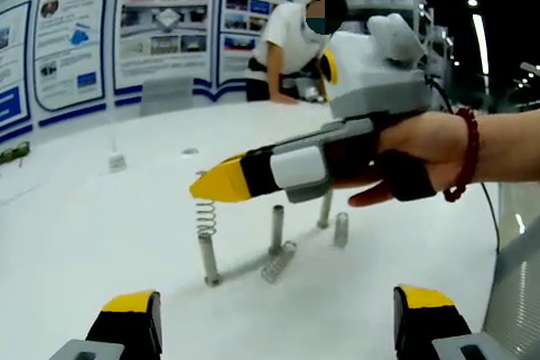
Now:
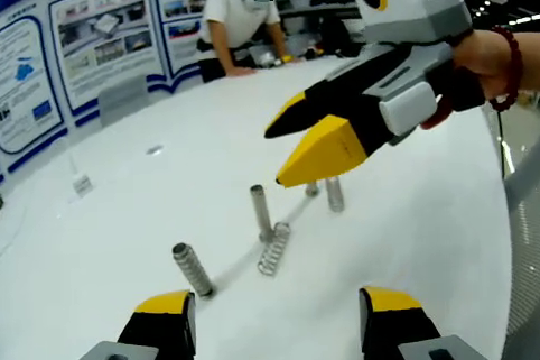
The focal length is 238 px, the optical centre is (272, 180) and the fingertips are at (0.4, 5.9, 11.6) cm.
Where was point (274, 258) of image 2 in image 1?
[277, 269]
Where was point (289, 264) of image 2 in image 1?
[288, 276]
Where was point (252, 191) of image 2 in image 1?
[274, 209]
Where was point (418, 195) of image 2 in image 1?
[412, 250]
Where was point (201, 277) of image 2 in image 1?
[212, 266]
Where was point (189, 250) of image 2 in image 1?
[210, 240]
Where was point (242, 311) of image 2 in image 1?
[239, 303]
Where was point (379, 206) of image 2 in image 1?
[376, 251]
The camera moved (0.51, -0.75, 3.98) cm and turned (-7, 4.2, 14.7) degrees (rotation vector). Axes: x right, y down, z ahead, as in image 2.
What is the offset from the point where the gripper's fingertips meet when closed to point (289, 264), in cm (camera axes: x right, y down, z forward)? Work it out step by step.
Match in image 1: (288, 276)
Lens distortion: too large to triangulate
Estimated depth ≈ 19.4 cm
Right of the camera ≈ 1.4 cm
Down from the camera ≈ 7.1 cm
From the fingertips = (right, down, depth) - fingertips = (1.4, 7.1, 19.4) - (0.4, 5.9, 11.6) = (1.0, 1.2, 7.8) cm
Is that point where the fingertips would close? no
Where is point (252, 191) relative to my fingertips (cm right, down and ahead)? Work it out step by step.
Match in image 1: (274, 209)
Lens distortion: small
With the camera's turn undone = (274, 209) rotated by (7, -4.2, -14.7) degrees = (260, 181)
Parallax in y = 181 - 191 = -10 px
Pixels from centre = 181 - 180 = 1 px
Depth = (focal length * move down - pixels from centre * move ahead) / parallax = (238 * (-0.75) - 1 * 3.98) / (-10) = (-178.5 - 3.98) / (-10) = -182.48 / (-10) = 18.2 cm
Right of the camera = (x - centre x) * depth / focal length = (252 - 272) * 18.2 / 238 = -1.5 cm
Down from the camera = (y - centre y) * depth / focal length = (191 - 180) * 18.2 / 238 = 0.8 cm
From the fingertips = (right, down, depth) - fingertips = (-1.5, 0.8, 18.2) - (0.4, 5.9, 11.6) = (-1.9, -5.1, 6.6) cm
Is that point where the fingertips would close? no
